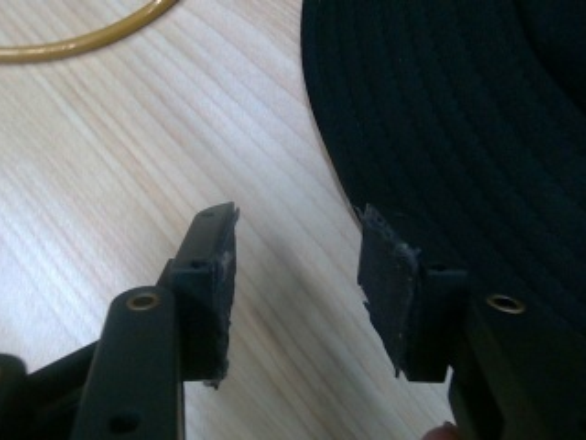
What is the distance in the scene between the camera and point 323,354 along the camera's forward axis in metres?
0.134

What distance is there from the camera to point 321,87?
152 mm

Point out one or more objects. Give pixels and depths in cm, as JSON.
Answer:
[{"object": "brim", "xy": [478, 138], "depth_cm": 13.8}]

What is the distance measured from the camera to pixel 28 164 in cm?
13.6

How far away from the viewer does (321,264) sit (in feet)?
0.466

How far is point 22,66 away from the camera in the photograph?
5.69 inches

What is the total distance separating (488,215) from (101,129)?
139mm

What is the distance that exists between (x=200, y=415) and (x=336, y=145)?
0.336 feet

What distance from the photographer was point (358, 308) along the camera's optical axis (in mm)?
140

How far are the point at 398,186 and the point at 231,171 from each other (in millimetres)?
59

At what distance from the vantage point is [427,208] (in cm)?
13.9

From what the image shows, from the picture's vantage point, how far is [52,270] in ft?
0.418

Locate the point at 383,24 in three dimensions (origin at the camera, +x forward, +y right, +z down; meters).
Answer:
(0.153, 0.034, -0.074)

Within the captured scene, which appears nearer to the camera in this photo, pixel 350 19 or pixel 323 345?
pixel 323 345

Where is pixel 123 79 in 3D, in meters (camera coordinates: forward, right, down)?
(0.149, -0.066, -0.055)

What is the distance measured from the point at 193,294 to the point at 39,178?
9.9cm
